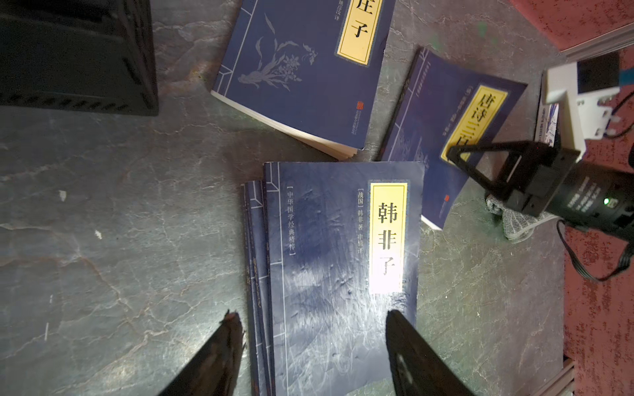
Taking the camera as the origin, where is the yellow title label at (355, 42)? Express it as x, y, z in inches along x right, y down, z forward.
[1.5, -5.4, 8.3]
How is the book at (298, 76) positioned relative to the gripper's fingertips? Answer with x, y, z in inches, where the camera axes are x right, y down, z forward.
[-0.6, -5.8, 3.9]
